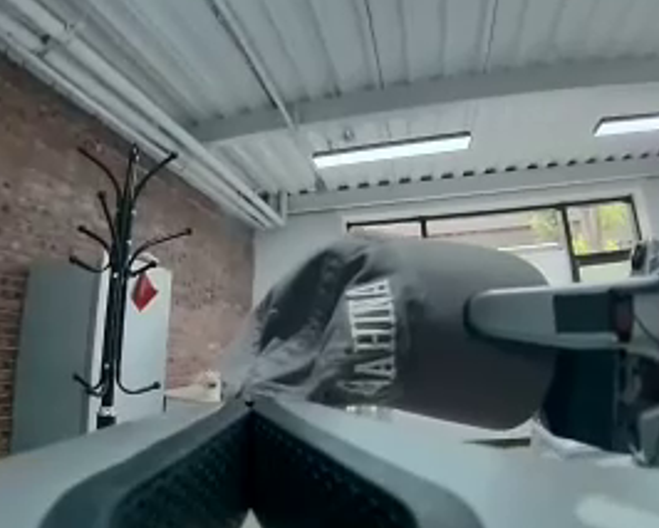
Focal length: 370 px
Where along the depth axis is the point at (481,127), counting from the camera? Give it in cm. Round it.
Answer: The camera is separated from the point at (481,127) by 322 cm.
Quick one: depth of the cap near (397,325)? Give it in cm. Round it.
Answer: The cap near (397,325) is at a depth of 21 cm.
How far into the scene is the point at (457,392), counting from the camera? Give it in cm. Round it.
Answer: The point at (457,392) lies at roughly 22 cm from the camera.
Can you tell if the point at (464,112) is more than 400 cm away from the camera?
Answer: No.
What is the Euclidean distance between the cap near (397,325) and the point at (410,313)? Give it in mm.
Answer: A straight line from the cap near (397,325) to the point at (410,313) would be 10 mm long.
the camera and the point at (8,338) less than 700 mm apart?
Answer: No.
